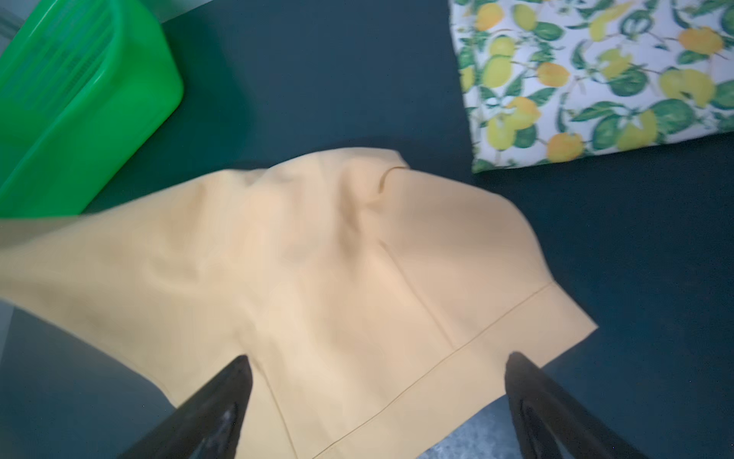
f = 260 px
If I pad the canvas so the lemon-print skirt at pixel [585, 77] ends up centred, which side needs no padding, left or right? left
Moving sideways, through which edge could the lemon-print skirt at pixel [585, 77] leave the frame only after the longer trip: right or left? left
